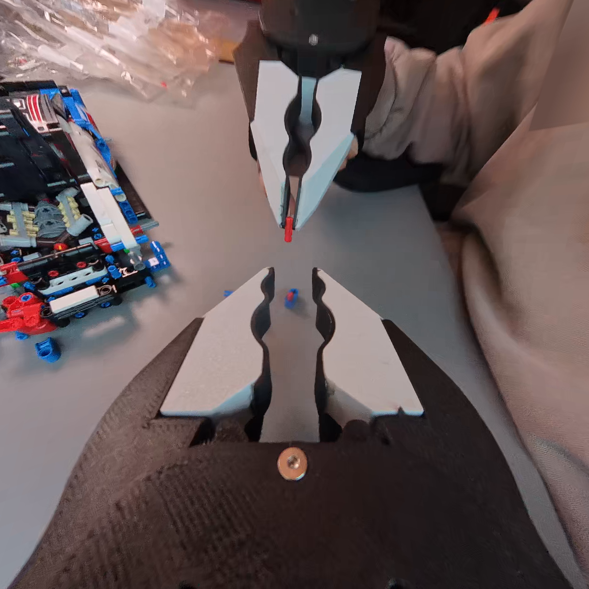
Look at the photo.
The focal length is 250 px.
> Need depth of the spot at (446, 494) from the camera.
0.046 meters.
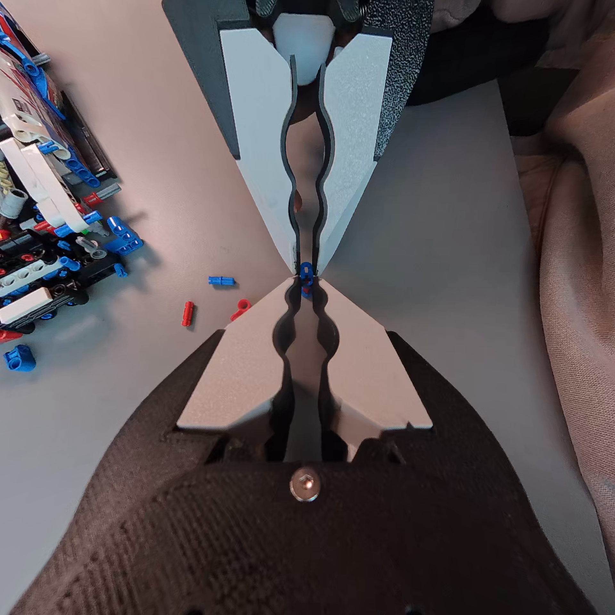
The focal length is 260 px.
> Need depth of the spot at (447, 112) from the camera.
0.210 meters.
